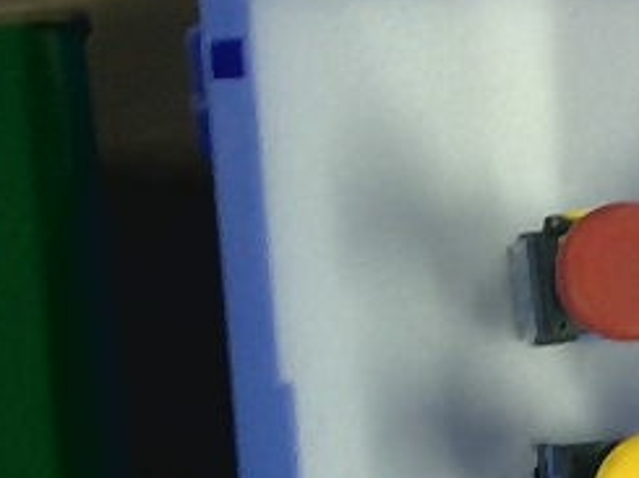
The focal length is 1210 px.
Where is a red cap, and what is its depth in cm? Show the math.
Pixel: (624, 275)
Endpoints: (625, 202), (625, 340)
Apparent size = 340 - 202 = 138 px
Real size ~ 3.7 cm
Depth = focal length * real size / apparent size = 1210 * 3.7 / 138 = 32.4 cm
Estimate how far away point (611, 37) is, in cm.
40.6
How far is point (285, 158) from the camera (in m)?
0.397
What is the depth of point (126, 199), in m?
0.422
